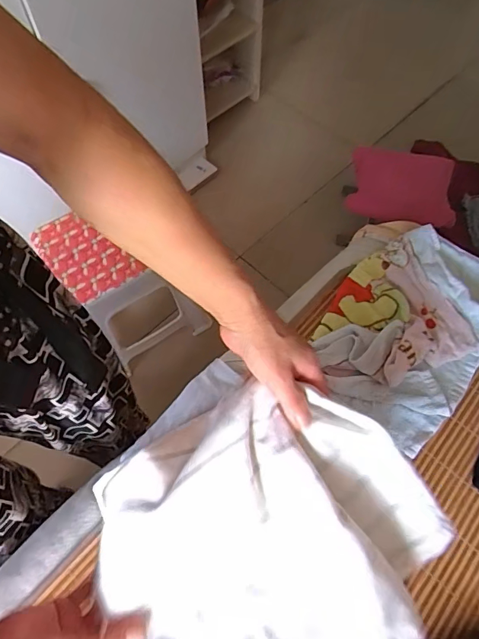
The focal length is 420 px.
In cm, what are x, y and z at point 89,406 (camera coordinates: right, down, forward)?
(-19.1, 11.1, 53.9)

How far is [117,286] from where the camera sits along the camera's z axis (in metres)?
0.84

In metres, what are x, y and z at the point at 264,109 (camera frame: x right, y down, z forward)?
(0.090, -0.769, 1.545)

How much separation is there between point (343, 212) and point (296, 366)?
99.5 cm

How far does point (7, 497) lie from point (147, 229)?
1.243ft

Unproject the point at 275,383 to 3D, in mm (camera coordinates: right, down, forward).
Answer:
(30, 53, 349)

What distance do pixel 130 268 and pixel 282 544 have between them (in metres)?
0.64

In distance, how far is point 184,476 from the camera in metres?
0.32

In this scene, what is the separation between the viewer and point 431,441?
52.1 cm

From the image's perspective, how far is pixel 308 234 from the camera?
1301 millimetres

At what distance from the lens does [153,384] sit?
1149 mm

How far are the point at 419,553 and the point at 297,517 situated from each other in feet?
0.38

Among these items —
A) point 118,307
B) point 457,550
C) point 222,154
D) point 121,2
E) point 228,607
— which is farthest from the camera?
point 222,154

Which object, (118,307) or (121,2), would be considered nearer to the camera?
(118,307)

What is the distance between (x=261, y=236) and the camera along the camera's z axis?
1.36 meters

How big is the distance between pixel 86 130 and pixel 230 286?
0.472ft

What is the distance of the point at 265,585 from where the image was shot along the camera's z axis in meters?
0.33

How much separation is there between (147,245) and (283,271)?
1.03 m

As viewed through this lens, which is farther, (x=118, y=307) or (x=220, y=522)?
(x=118, y=307)

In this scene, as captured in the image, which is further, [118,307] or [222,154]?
[222,154]

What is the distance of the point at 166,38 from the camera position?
1.09 meters

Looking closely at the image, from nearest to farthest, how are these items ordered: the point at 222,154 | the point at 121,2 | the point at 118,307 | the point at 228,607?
the point at 228,607 → the point at 118,307 → the point at 121,2 → the point at 222,154

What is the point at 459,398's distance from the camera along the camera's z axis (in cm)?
54.2
